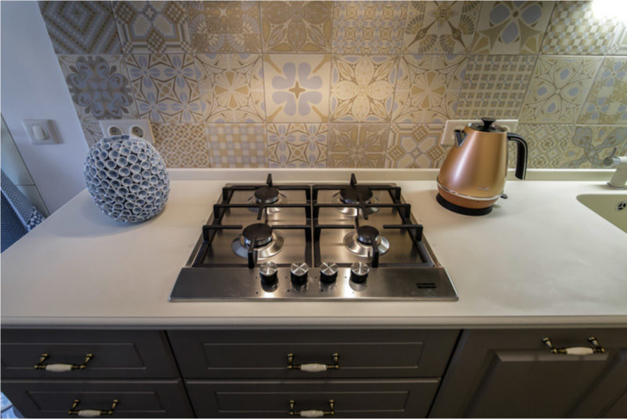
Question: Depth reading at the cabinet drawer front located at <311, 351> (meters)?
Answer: 0.781

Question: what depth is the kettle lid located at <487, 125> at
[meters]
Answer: 0.921

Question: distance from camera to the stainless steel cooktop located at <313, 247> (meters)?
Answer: 0.869

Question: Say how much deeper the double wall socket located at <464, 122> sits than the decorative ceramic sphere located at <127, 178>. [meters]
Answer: 0.233

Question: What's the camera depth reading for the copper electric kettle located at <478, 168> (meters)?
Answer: 0.925

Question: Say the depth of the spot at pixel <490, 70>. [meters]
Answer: 1.027

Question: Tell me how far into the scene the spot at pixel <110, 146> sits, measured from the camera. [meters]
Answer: 0.847

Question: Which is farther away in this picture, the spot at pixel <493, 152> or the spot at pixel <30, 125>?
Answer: spot at pixel <30, 125>

